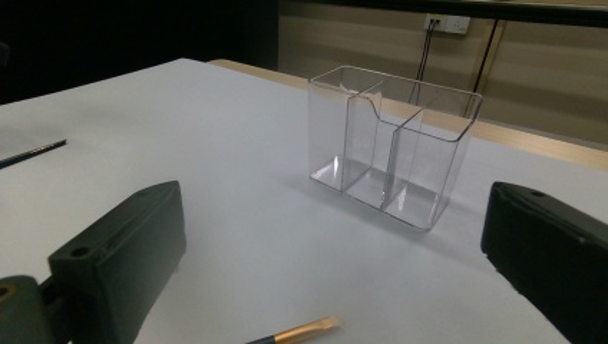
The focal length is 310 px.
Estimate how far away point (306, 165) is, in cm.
33.8
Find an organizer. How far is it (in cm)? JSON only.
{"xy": [393, 136], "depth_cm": 22.7}
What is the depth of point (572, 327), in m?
0.07
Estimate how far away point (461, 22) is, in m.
1.27
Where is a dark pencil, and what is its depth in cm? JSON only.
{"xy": [22, 156], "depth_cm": 35.4}
